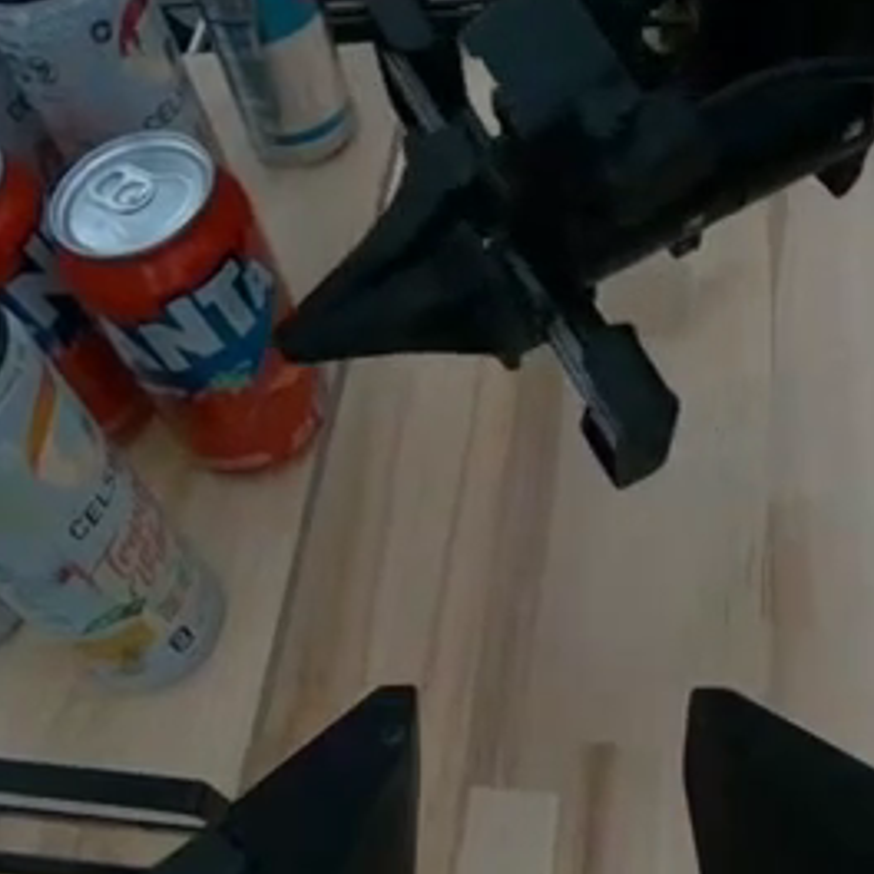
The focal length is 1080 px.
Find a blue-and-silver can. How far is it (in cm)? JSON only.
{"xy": [263, 54], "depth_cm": 45.8}
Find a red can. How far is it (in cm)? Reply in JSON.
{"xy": [150, 226], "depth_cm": 32.9}
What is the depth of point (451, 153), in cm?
33.6
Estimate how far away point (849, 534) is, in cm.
53.3
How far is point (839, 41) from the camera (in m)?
0.312
